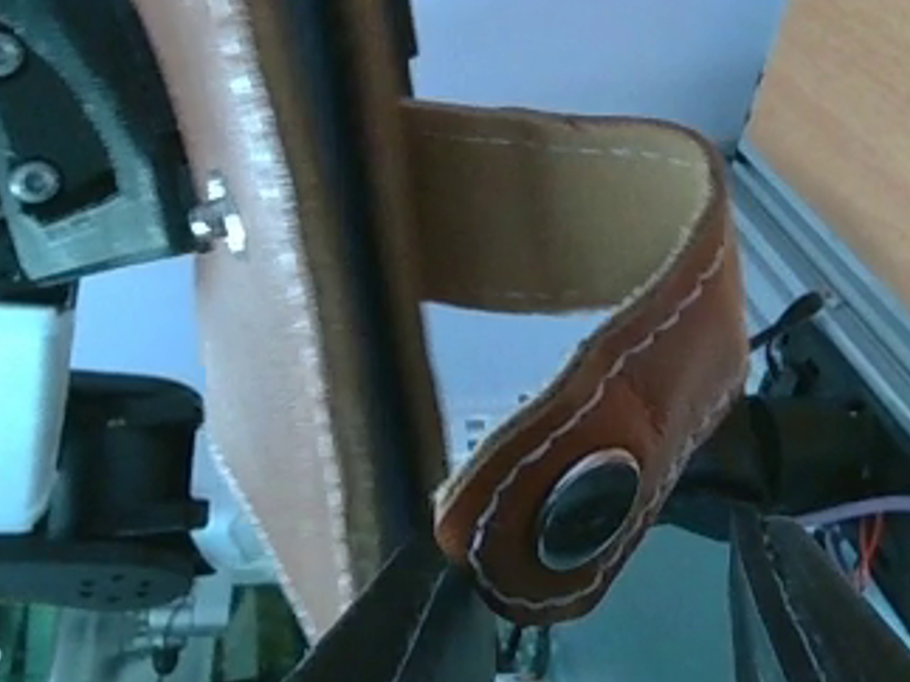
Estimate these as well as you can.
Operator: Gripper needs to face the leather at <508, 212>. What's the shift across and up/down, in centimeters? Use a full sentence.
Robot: To center the leather at <508, 212> on the tool axis, the gripper moves 0.9 centimeters left and 2.6 centimeters up.
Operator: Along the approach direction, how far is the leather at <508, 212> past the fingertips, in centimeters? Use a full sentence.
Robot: Looking down the gripper's axis, the fingertips are behind the leather at <508, 212> by 1.8 centimeters.
